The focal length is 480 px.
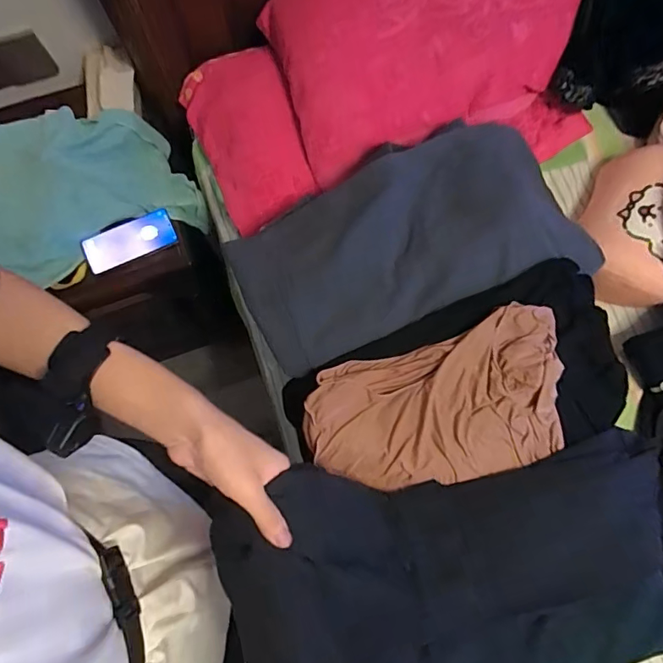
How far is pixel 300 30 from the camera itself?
79.2 cm

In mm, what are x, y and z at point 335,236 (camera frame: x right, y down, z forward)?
(5, -136, 685)

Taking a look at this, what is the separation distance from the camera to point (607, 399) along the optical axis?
648 mm

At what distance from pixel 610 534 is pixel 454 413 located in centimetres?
23.3

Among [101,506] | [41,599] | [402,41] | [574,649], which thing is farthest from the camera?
[402,41]

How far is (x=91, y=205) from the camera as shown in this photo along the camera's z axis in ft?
2.66

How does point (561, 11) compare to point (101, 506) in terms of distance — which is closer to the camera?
point (101, 506)

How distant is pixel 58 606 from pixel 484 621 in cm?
45.7

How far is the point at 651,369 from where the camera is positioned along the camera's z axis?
2.494 feet

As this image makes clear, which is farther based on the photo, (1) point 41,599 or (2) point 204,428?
(2) point 204,428

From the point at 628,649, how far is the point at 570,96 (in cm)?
86.4

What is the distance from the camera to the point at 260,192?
82.1 centimetres

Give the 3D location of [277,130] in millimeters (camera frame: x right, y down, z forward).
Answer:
(-91, -341, 815)

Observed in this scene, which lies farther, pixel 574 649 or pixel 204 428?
pixel 574 649

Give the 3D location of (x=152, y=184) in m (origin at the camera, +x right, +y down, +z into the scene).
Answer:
(-0.318, -0.261, 0.853)

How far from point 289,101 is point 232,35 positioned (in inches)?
9.87

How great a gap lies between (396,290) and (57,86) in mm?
769

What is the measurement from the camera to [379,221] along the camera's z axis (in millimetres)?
680

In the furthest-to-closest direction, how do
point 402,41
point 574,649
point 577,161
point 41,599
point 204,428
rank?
point 577,161
point 402,41
point 574,649
point 204,428
point 41,599

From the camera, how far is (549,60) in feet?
2.78

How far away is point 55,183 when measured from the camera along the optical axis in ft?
2.52

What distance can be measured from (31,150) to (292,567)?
71.1 cm

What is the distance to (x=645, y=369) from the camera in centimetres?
76.4
